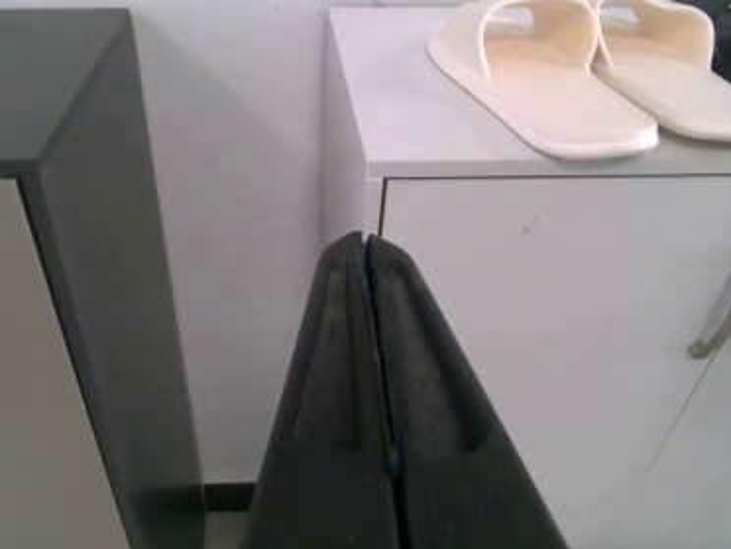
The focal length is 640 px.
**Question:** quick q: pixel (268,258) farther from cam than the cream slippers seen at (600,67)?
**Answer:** Yes.

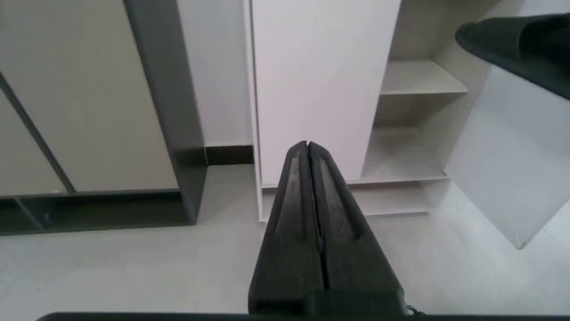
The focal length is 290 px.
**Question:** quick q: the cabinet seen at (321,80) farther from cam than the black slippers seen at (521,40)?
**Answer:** Yes.

